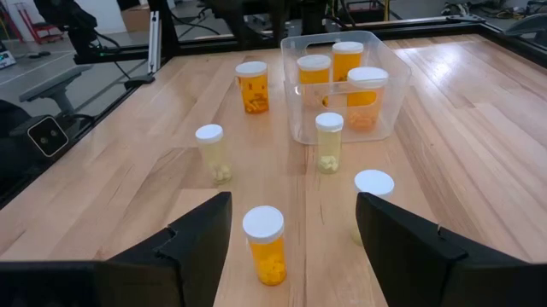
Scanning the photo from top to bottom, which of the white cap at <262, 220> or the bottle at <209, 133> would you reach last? the white cap
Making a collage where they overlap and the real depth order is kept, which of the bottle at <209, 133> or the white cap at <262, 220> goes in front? the white cap
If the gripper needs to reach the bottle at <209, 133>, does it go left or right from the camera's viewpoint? left
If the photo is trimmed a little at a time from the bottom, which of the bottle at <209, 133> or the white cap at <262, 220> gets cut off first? the white cap
